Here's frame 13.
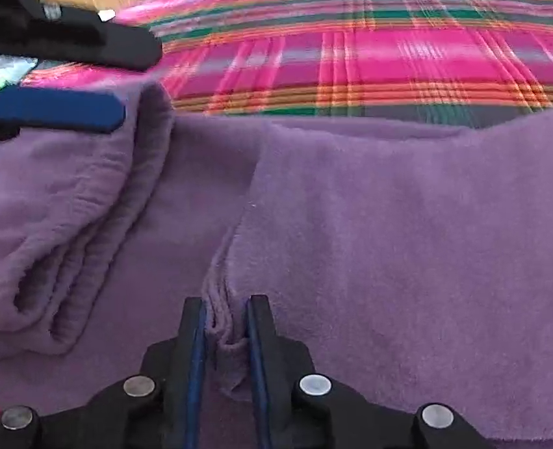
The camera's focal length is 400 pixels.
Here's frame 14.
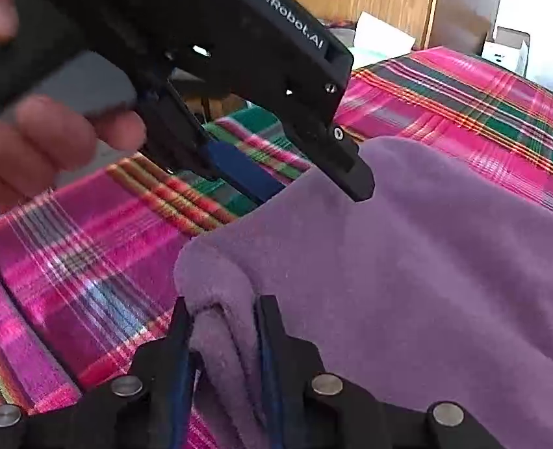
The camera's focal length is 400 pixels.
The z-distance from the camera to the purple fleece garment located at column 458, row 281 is 161 millimetres.
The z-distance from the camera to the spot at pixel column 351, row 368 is 133 millimetres.
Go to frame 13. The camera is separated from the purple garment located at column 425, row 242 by 132 millimetres.
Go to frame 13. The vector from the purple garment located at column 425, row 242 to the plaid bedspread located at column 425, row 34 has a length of 259 millimetres.
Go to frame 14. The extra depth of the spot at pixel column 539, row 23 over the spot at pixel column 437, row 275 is 957 millimetres.
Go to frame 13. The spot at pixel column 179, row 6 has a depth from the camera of 507 millimetres.
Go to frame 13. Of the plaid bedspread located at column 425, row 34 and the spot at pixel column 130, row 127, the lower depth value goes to the spot at pixel column 130, row 127.
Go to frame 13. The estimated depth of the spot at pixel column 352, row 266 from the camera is 133 millimetres.
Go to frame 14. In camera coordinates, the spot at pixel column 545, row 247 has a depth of 164 millimetres.
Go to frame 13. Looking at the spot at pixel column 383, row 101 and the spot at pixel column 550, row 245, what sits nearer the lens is the spot at pixel column 550, row 245.
